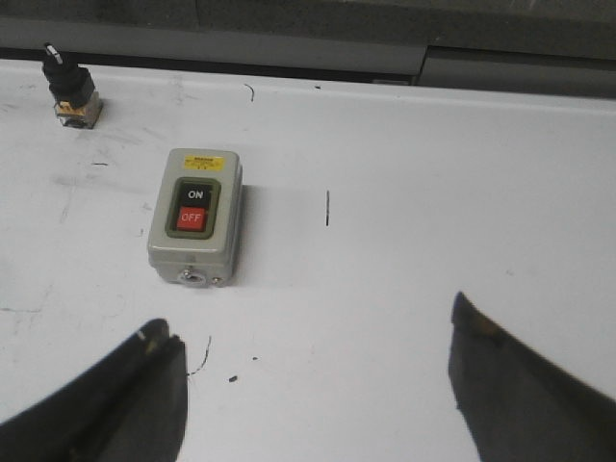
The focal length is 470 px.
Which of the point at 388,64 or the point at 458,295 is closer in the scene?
the point at 458,295

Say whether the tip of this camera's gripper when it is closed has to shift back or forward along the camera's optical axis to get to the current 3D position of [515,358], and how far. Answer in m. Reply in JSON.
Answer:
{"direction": "back", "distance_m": 0.029}

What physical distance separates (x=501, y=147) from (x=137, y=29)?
37.3 centimetres

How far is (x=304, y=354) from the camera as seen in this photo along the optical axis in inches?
13.34

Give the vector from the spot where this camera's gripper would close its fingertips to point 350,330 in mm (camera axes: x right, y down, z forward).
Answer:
(31, 50, 234)

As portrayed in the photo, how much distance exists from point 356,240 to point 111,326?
0.653 ft

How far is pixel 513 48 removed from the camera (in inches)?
17.84

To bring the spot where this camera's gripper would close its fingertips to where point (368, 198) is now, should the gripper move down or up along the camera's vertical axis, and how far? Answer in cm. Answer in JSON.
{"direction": "up", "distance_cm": 5.1}

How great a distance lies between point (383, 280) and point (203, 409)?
0.162 meters

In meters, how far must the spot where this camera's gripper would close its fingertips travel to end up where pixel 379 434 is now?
0.229

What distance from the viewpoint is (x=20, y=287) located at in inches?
14.05

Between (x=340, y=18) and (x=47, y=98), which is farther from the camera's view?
(x=47, y=98)

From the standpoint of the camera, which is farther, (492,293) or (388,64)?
(388,64)

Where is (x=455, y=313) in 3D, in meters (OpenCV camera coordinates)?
(0.036, 0.022, 0.113)

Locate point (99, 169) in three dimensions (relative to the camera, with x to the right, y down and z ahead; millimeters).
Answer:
(-182, -44, 422)

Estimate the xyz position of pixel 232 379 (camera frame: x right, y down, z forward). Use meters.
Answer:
(-0.050, 0.110, 0.327)

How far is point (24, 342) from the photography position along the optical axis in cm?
33.4

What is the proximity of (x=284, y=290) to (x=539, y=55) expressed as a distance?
345 millimetres

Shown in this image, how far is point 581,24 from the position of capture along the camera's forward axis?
0.426 meters

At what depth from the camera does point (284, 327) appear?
1.145 ft

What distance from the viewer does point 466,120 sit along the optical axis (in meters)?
0.481

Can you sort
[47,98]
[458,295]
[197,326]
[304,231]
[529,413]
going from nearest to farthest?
[529,413] → [197,326] → [458,295] → [304,231] → [47,98]

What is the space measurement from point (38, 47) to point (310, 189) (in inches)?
12.80

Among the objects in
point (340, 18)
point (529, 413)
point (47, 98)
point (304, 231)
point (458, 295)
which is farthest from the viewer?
point (47, 98)

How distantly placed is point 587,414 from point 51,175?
0.438 metres

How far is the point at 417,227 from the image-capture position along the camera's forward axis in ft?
1.330

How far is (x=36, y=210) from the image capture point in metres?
0.395
